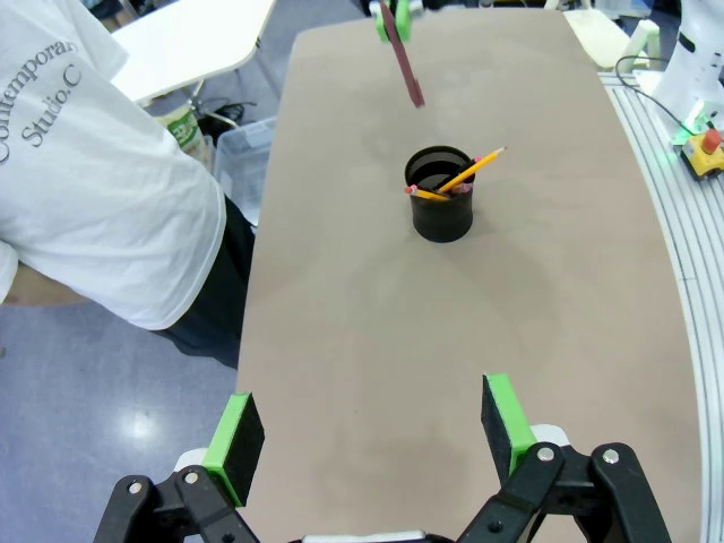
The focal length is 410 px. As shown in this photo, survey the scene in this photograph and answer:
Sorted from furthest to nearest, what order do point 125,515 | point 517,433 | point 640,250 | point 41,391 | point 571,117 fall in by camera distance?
point 41,391 > point 571,117 > point 640,250 > point 517,433 > point 125,515

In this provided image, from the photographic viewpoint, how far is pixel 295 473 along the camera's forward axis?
0.457 m

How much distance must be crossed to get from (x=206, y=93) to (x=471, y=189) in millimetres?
2490

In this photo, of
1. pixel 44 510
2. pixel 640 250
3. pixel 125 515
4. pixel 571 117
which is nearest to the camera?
pixel 125 515

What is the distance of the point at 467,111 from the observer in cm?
61.6

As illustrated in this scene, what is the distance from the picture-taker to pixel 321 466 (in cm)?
45.5

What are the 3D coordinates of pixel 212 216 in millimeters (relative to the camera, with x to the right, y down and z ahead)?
(-282, -120, 728)

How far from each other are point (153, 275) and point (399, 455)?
1.565 feet

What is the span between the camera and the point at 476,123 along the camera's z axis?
0.602 metres

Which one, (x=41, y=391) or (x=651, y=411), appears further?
(x=41, y=391)

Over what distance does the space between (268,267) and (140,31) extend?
1158 mm

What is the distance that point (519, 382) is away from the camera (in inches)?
17.55

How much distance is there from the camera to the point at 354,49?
2.429ft

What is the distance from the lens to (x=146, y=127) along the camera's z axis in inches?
22.66

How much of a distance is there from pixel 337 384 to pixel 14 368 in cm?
255.3

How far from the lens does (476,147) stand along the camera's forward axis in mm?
585

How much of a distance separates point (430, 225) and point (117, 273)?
0.483 metres

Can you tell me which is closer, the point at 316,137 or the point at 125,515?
the point at 125,515

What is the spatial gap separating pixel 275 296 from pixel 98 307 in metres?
1.799

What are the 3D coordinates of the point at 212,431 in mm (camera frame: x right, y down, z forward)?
(-592, 594, 1467)

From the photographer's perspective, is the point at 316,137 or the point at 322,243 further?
the point at 316,137

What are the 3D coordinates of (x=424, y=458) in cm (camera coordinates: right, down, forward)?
(7.1, 20.3, 43.5)

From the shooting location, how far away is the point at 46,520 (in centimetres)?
143.1
